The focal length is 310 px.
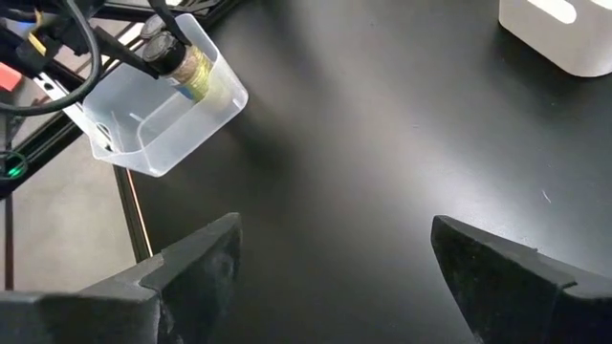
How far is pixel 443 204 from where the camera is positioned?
0.28 metres

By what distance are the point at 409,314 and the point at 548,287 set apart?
224 millimetres

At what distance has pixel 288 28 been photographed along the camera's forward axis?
464 mm

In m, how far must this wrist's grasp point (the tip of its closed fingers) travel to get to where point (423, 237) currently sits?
0.20

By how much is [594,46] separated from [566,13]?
34 millimetres

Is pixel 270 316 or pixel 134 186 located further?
pixel 134 186

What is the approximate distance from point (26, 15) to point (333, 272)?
37.8 centimetres

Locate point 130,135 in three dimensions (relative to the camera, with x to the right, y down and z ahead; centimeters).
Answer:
(-28.2, -6.1, 48.2)

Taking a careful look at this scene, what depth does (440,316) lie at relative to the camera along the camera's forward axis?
0.25m

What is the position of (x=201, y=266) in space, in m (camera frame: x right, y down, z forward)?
(-0.027, 0.023, 0.075)

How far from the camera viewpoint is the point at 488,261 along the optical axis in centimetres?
7.8

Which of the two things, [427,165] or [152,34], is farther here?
[152,34]

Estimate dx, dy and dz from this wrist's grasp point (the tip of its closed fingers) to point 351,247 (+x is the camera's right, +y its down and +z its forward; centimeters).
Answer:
(2.9, 5.2, 19.1)

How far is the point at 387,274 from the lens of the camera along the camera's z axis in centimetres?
27.9

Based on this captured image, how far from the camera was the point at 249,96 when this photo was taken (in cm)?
43.7

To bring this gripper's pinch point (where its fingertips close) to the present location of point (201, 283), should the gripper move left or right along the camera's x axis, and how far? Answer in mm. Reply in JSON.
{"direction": "left", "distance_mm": 37}

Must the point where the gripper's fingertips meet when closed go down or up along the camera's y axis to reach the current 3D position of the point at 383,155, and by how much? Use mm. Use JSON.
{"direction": "up", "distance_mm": 38}

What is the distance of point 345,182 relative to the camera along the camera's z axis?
329mm

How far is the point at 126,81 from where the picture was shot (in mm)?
449

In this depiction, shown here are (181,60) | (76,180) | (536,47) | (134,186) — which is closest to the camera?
(536,47)

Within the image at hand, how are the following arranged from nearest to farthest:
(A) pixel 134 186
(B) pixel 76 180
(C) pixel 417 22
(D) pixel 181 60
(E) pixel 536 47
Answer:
(E) pixel 536 47
(D) pixel 181 60
(C) pixel 417 22
(A) pixel 134 186
(B) pixel 76 180

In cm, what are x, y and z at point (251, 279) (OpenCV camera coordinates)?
(-6.2, 11.1, 32.5)

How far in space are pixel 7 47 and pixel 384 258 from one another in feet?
1.34

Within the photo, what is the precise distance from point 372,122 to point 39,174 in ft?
2.00

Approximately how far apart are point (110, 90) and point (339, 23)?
34.5cm

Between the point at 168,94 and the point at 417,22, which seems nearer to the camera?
the point at 417,22

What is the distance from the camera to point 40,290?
17.36 inches
